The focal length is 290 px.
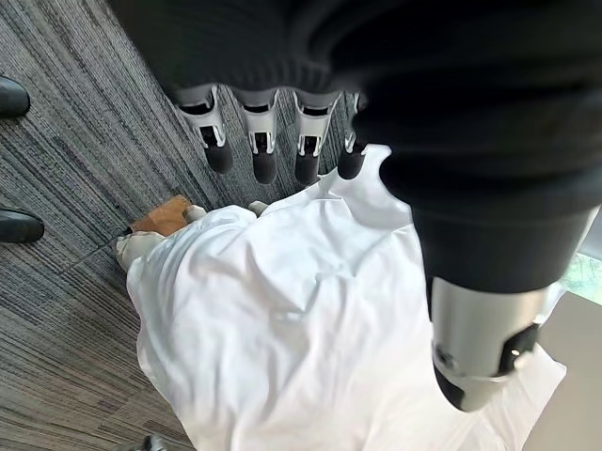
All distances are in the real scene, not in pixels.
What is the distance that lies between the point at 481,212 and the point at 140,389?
1.15 meters

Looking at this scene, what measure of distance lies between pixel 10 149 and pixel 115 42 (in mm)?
268

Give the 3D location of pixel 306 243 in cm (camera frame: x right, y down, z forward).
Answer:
(-0.2, 0.2, 38.3)

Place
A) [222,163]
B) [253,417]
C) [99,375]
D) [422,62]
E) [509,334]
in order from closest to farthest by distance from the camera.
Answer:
[422,62]
[509,334]
[222,163]
[253,417]
[99,375]

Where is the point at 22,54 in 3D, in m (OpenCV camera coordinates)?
(-0.471, -0.310, 0.476)

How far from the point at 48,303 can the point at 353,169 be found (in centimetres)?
79.3

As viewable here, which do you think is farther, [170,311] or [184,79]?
[170,311]

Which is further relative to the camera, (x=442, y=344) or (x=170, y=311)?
(x=170, y=311)

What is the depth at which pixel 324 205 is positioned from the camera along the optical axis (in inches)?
17.02

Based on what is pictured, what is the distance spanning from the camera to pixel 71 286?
67.2cm

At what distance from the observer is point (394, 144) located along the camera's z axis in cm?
6.1

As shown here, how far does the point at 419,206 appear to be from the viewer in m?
0.06

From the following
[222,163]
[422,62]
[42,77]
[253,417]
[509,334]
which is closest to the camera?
[422,62]

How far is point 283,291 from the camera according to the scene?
325 millimetres

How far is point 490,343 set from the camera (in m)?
0.07

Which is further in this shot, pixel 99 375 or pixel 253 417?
pixel 99 375

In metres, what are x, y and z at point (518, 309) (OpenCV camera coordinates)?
(0.047, 0.015, 0.065)

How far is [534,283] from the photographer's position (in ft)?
0.20

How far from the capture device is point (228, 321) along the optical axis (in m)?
0.32

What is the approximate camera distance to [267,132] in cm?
15.6

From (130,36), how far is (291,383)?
11.58 inches
